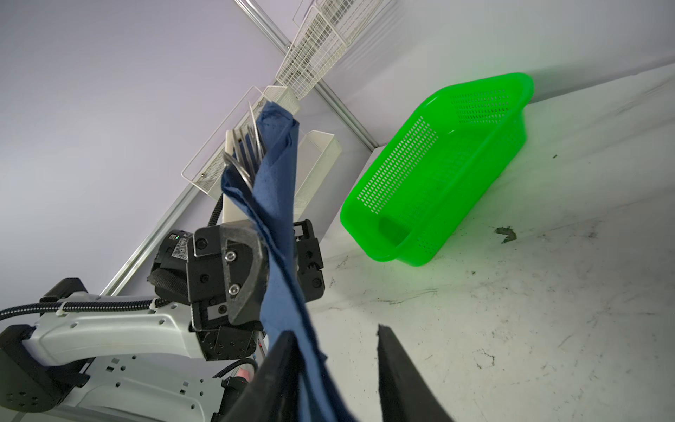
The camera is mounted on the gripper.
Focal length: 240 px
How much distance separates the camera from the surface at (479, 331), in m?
0.310 meters.
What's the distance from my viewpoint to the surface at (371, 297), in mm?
482 millimeters.
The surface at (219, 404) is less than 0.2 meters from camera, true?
Nope.
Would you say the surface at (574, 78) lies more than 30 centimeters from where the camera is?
Yep.
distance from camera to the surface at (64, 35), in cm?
52.7 centimeters.
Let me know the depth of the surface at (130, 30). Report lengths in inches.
22.8 inches.
